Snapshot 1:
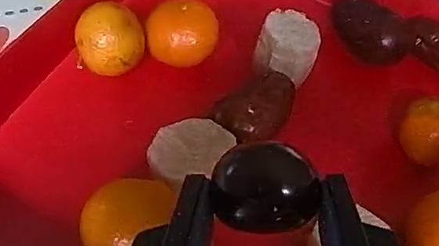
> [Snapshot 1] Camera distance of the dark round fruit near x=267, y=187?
11.0 centimetres
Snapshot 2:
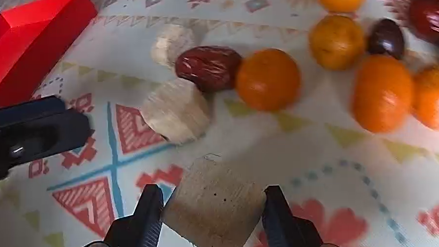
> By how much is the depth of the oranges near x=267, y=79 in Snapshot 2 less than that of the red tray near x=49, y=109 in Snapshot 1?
4.6 centimetres
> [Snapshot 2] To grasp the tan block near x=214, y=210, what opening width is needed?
3.3 centimetres
